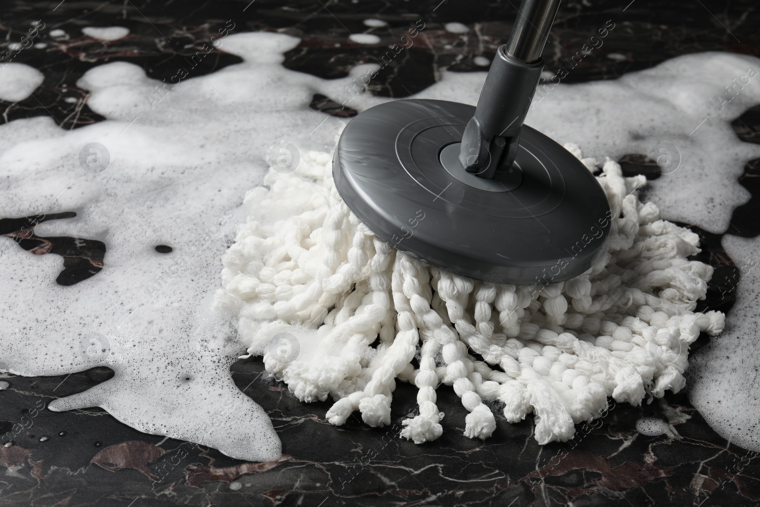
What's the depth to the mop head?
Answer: 22.5 inches from the camera.
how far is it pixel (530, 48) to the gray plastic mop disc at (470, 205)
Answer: I get 3.7 inches.
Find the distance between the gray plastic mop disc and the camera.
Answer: Approximately 22.7 inches.
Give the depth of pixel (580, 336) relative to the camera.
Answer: 23.5 inches.
